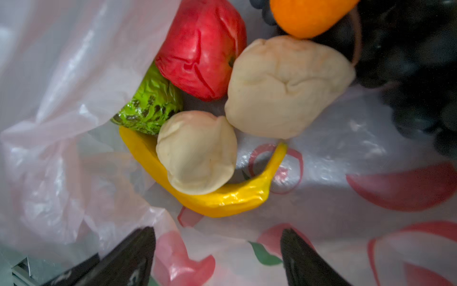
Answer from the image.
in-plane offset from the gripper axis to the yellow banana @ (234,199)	Right 0.016 m, down 0.021 m.
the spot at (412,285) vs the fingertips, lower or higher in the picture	Lower.
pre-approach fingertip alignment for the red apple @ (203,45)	Left 0.008 m, up 0.094 m.
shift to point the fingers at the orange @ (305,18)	Right 0.047 m, up 0.105 m.
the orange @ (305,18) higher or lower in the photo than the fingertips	Higher.
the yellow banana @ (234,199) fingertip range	0.054 m.
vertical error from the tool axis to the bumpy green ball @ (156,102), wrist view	Up 0.055 m.
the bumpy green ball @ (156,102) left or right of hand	Left.
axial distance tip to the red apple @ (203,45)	0.058 m.
